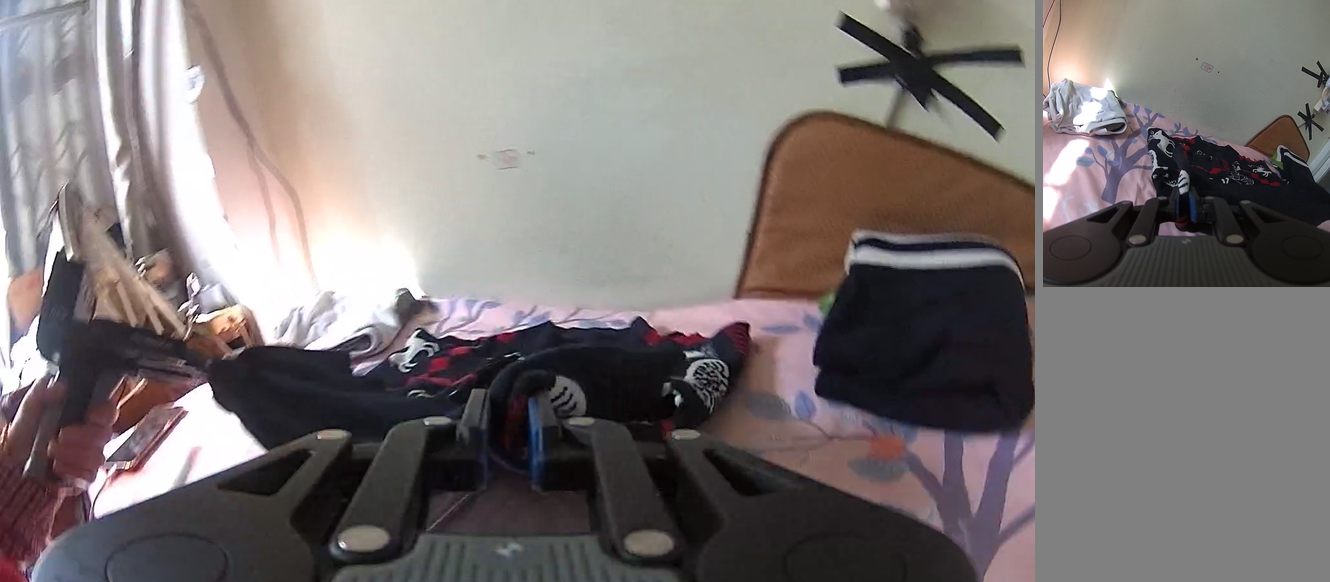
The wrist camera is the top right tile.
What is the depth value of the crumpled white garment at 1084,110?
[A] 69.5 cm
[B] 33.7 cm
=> B
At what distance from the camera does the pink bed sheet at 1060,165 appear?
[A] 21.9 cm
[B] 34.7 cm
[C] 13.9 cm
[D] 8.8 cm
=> A
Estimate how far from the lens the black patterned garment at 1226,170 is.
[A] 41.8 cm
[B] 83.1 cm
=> A
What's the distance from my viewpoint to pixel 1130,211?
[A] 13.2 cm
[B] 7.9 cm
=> B
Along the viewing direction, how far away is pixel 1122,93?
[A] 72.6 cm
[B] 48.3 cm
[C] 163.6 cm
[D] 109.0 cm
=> B
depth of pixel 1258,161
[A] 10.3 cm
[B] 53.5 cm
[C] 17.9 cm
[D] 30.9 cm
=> B
